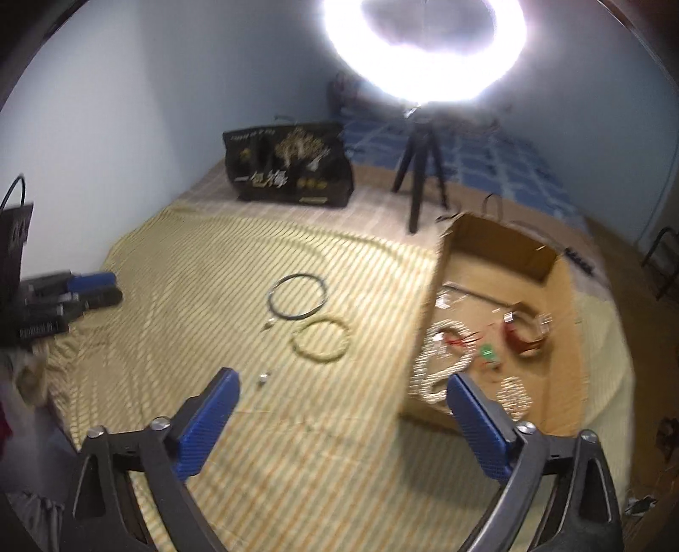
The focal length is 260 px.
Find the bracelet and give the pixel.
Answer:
[321, 340]

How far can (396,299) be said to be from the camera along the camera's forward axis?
0.982 ft

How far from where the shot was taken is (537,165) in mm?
729

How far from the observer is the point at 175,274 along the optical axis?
1.128 feet

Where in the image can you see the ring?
(297, 296)

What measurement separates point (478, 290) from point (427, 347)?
0.116 metres

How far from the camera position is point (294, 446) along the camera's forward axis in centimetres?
20.1

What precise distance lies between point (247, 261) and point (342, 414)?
249 mm

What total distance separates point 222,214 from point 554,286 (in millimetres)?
560

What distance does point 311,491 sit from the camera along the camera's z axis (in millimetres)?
174

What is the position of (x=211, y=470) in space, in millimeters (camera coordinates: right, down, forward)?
(-121, 164, 182)

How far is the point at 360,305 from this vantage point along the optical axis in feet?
0.975

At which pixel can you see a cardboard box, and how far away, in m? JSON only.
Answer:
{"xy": [429, 306], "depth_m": 0.231}

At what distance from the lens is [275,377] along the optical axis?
0.244 m

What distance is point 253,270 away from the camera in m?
0.344

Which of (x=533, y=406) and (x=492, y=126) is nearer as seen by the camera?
(x=533, y=406)

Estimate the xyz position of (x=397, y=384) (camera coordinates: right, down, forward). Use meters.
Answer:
(0.053, 0.085, 0.234)

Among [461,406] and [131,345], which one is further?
[131,345]

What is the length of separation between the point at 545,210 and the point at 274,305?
0.649 metres

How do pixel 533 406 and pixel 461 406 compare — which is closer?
pixel 461 406
